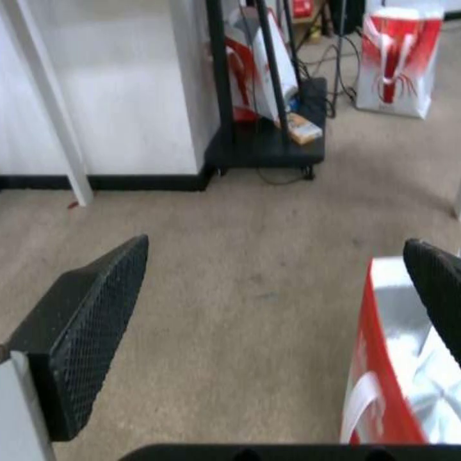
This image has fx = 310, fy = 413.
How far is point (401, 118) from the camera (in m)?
1.298
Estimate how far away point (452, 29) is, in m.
2.190
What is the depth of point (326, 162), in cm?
112.1
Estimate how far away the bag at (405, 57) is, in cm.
117.7
